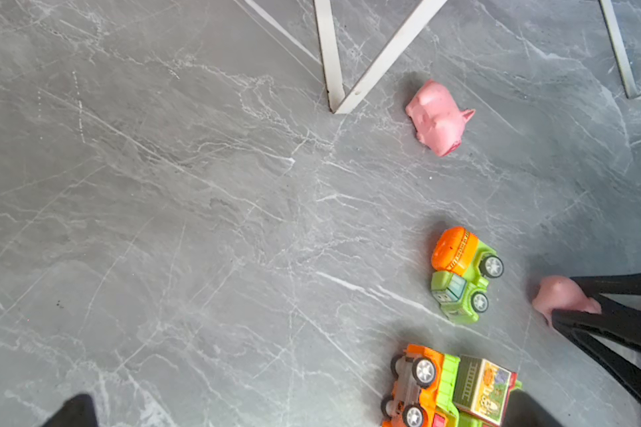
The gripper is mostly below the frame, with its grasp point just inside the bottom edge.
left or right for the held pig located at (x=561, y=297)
Right.
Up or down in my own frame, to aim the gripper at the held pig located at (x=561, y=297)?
Down.
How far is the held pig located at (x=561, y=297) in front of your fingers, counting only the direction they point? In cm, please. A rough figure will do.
17 centimetres.
